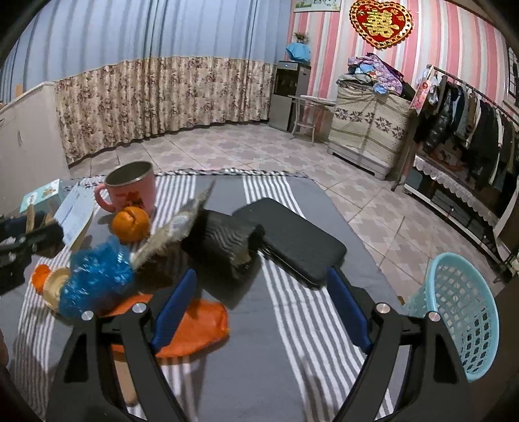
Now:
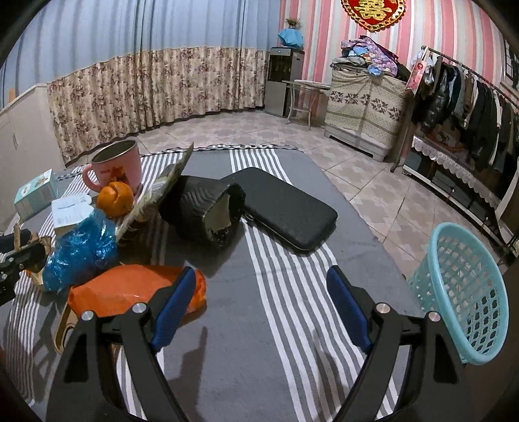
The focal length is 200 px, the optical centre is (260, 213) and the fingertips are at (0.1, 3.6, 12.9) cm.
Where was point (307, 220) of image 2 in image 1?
[318, 255]
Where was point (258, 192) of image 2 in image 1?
[273, 225]
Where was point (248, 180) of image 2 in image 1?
[263, 213]
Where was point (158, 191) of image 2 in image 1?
[181, 228]
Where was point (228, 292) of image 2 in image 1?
[249, 323]
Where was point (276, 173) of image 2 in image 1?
[289, 205]
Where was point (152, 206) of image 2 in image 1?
[176, 243]
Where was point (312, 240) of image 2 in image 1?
[323, 275]
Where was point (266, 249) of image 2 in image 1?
[282, 282]
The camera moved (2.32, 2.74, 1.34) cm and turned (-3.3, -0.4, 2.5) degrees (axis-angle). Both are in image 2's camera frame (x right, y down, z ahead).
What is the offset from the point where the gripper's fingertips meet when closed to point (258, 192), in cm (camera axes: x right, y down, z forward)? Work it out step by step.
Same point in image 1: (273, 225)
Lens distortion: small
Corrected for the turn = (273, 225) rotated by (3.3, 0.4, -2.5) degrees = (275, 213)
Parallax in y = 213 - 192 = 21 px
Pixels from centre = 213 - 213 = 0 px
Depth = (focal length * move down - pixels from centre * move ahead) / parallax = (200 * 2.74 - 0 * 1.34) / 21 = (548 - 0) / 21 = 548 / 21 = 26.1 cm
Right of the camera = (x - centre x) * depth / focal length = (258 - 260) * 26.1 / 200 = -0.3 cm
Down from the camera = (y - centre y) * depth / focal length = (192 - 213) * 26.1 / 200 = -2.7 cm
From the fingertips = (right, down, depth) - fingertips = (-0.3, -2.7, 26.1) - (0.1, 3.6, 12.9) = (-0.4, -6.3, 13.2) cm
Between the fingers? no
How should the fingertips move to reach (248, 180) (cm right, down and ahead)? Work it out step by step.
Same point in image 1: (263, 213)
Lens distortion: small
Corrected for the turn = (263, 213) rotated by (3.3, 0.4, -2.5) degrees = (264, 201)
Parallax in y = 201 - 180 = 21 px
Pixels from centre = 201 - 213 = -12 px
Depth = (focal length * move down - pixels from centre * move ahead) / parallax = (200 * 2.74 - (-12) * 1.34) / 21 = (548 - (-16.08)) / 21 = 564.08 / 21 = 26.9 cm
Right of the camera = (x - centre x) * depth / focal length = (248 - 260) * 26.9 / 200 = -1.6 cm
Down from the camera = (y - centre y) * depth / focal length = (180 - 213) * 26.9 / 200 = -4.4 cm
From the fingertips = (right, down, depth) - fingertips = (-1.6, -4.4, 26.9) - (0.1, 3.6, 12.9) = (-1.7, -8.0, 14.0) cm
Between the fingers? no
